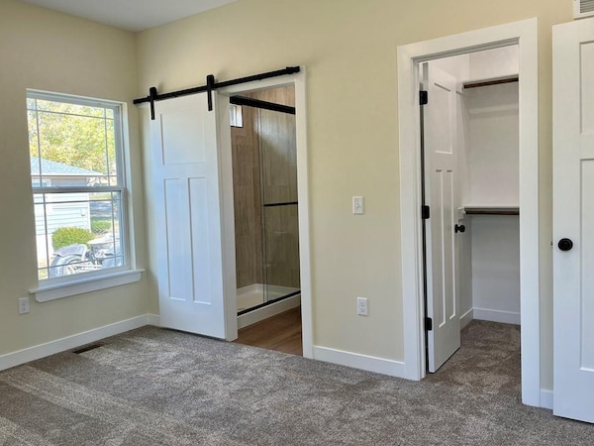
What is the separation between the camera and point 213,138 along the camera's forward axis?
3797mm

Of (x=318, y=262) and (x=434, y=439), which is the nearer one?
(x=434, y=439)

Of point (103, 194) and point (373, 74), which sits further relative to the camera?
point (103, 194)

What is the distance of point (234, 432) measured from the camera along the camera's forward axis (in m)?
2.42

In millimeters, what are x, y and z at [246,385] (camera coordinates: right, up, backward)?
(-323, -1024, -3005)

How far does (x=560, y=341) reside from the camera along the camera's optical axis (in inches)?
95.8

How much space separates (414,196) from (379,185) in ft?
0.80

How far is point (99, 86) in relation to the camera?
4.02 metres

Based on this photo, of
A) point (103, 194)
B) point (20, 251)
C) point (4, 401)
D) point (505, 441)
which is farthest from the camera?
point (103, 194)

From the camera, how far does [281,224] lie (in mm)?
4999

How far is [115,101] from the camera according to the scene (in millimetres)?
4161

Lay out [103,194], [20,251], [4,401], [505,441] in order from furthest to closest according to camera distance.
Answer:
[103,194]
[20,251]
[4,401]
[505,441]

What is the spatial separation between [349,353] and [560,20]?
2330mm

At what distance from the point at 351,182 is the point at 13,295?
8.49 ft

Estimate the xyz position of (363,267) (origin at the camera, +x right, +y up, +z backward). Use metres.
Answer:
(0.45, -0.29, -3.17)

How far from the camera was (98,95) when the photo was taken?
4.01 meters

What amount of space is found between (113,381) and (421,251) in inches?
85.7

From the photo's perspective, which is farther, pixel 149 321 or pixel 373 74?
pixel 149 321

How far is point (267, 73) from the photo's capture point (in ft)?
11.2

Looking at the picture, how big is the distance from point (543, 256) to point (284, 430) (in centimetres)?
165

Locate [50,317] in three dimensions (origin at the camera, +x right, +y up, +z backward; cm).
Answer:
(-192, -74, -370)

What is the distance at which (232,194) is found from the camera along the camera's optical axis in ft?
13.0

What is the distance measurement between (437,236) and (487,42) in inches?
47.5
